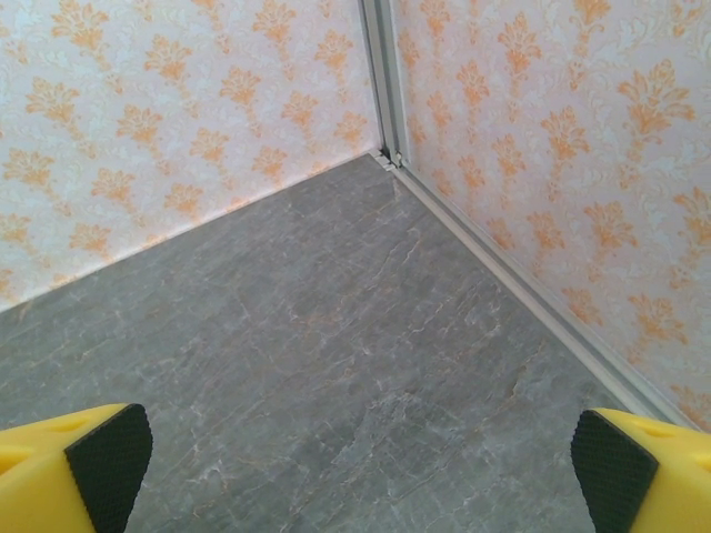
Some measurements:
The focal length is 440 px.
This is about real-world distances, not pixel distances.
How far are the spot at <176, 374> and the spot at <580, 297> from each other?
46.4 cm.
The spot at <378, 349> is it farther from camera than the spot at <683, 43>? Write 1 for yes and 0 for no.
1
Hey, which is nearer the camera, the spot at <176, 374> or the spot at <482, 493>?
The spot at <482, 493>.
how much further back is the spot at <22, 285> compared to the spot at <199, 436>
19.6 cm.
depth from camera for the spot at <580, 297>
48.6 cm.
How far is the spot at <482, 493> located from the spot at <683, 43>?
35.8 cm.
